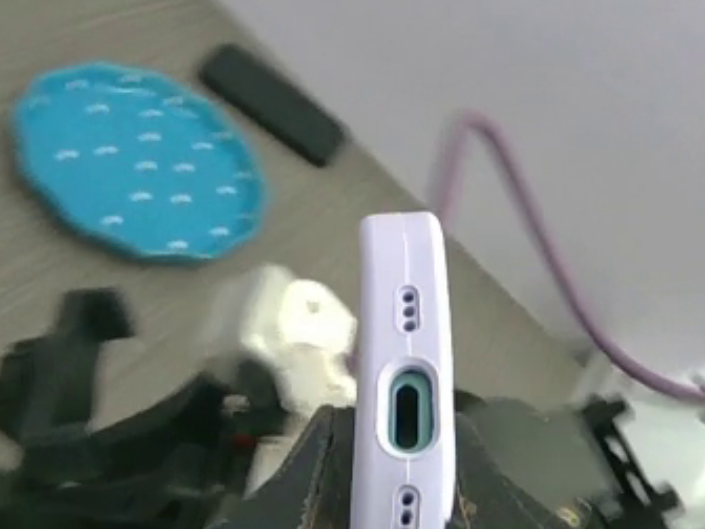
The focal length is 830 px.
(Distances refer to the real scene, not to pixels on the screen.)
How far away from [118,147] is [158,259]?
10.9 cm

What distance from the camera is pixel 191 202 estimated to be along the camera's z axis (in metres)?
0.676

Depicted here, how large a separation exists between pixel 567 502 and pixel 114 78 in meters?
0.559

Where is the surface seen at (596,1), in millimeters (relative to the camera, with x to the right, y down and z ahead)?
(219, -235, 737)

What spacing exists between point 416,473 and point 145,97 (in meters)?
0.670

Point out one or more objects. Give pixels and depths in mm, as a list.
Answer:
- stand (76, 422): 292 mm
- phone (406, 341): 105 mm

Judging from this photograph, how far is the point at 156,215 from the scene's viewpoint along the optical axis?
25.48 inches

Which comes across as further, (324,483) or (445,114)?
(445,114)

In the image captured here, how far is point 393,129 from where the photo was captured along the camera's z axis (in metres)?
0.890

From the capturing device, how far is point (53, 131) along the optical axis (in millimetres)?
643

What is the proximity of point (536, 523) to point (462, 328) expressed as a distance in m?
0.698

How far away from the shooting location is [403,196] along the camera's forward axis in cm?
85.6

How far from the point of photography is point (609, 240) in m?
0.813

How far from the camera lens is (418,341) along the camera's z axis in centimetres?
10.4

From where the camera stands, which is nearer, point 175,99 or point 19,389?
point 19,389

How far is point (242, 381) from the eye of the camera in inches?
10.29

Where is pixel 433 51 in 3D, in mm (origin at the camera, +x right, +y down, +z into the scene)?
(82, -211, 833)

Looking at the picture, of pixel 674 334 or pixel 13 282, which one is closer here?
pixel 13 282
